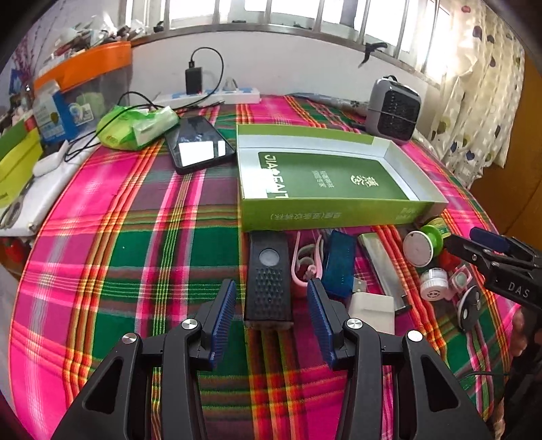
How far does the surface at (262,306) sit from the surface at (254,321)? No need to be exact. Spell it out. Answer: One centimetre
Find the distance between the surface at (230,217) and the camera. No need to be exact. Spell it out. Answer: Eighteen centimetres
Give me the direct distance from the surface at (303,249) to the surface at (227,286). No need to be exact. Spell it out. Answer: Six centimetres
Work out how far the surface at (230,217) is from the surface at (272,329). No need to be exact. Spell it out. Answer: Ten centimetres
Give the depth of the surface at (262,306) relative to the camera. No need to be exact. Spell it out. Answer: Eleven centimetres
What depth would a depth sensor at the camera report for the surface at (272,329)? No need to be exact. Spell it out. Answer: Twelve centimetres
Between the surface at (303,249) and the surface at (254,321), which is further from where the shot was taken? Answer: The surface at (303,249)
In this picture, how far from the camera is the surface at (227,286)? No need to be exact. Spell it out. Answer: Eleven centimetres
